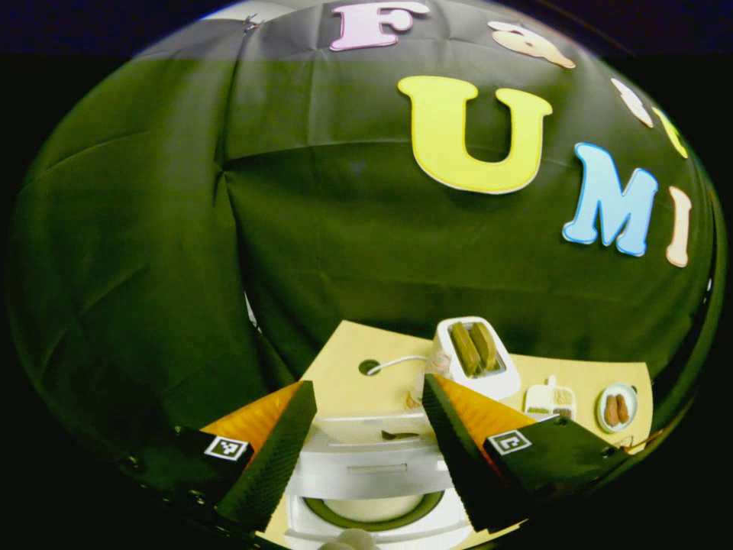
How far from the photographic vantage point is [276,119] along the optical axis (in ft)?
1.385

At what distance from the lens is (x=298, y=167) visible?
0.482m

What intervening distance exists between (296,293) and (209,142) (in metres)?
0.564

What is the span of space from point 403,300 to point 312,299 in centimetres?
26.2

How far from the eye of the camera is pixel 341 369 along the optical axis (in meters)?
0.650

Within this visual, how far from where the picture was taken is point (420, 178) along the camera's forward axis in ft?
1.465

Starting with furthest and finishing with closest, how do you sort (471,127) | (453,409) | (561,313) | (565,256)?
(561,313), (565,256), (471,127), (453,409)

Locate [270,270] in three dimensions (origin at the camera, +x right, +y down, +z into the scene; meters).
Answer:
(-0.275, -0.014, 0.661)

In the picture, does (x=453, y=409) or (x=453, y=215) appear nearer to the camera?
(x=453, y=409)

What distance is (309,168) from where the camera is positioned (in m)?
0.480

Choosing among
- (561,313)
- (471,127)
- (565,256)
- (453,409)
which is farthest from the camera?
(561,313)

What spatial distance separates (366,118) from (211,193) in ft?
1.493

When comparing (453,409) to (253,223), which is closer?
(453,409)

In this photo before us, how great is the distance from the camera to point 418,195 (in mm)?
466

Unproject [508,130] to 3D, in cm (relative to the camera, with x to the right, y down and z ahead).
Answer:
(28.5, -32.9, 34.4)

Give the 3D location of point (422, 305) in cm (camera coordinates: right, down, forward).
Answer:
(14.7, 8.9, 62.1)

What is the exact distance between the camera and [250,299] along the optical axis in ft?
2.463

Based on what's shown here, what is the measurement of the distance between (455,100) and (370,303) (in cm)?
59.1

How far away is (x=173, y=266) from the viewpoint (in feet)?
1.563

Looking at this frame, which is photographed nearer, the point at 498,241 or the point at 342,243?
the point at 498,241

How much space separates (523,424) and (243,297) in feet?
2.636

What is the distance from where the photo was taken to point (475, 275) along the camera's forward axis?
0.530m

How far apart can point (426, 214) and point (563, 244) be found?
0.346 m
